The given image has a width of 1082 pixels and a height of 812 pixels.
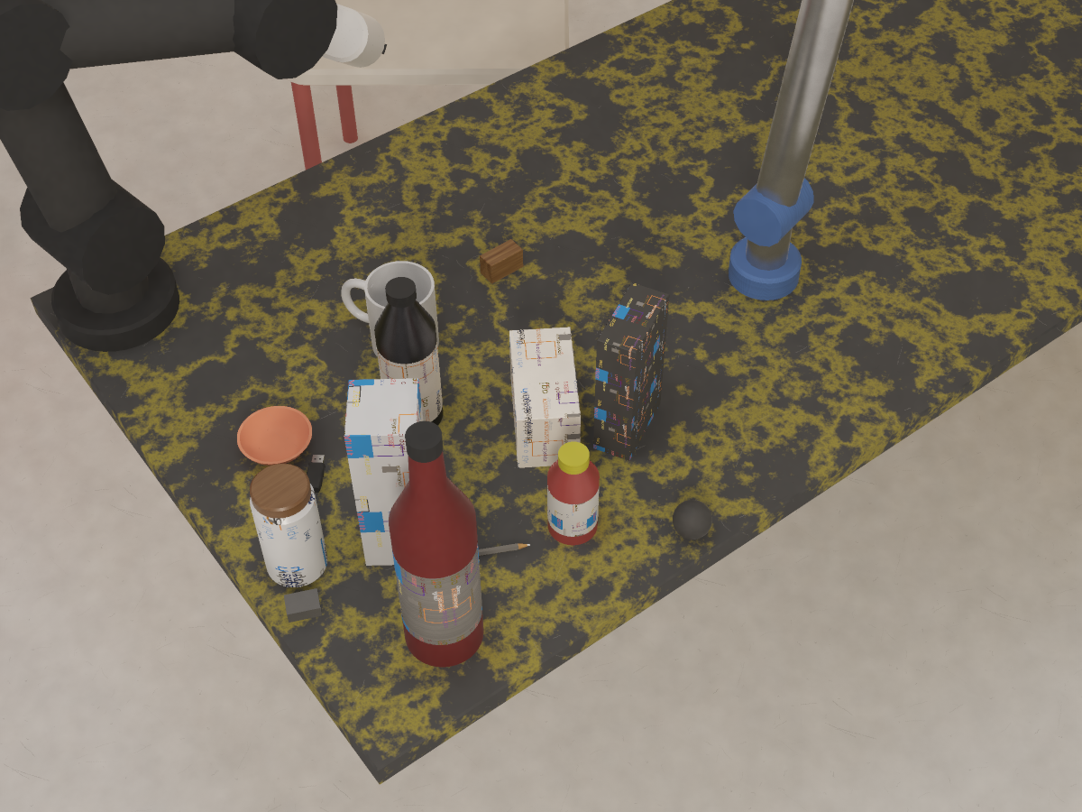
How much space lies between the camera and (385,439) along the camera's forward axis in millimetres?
1340

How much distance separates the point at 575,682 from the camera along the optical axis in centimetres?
209.5

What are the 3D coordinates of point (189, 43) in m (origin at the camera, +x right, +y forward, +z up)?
(-0.341, 1.455, 0.352)

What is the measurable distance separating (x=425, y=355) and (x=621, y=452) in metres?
0.232

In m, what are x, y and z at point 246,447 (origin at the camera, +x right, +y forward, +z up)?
(-0.309, 1.574, -0.043)

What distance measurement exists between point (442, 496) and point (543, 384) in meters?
0.313

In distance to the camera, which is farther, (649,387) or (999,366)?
(999,366)

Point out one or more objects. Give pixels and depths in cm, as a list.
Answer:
- bottle [573,495]: 144.4 cm
- bowl [274,435]: 159.6 cm

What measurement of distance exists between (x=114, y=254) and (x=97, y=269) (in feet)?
0.078

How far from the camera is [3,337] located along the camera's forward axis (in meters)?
2.527

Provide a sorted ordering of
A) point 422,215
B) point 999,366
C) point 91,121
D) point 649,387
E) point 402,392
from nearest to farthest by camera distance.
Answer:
1. point 402,392
2. point 649,387
3. point 999,366
4. point 422,215
5. point 91,121

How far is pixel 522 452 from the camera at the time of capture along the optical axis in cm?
155.0

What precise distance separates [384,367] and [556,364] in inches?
7.02

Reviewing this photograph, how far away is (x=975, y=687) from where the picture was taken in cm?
208.5

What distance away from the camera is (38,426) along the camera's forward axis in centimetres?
240.1

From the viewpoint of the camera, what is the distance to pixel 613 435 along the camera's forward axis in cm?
155.4

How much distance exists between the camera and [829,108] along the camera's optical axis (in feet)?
6.391

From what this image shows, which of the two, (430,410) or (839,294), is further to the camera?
(839,294)
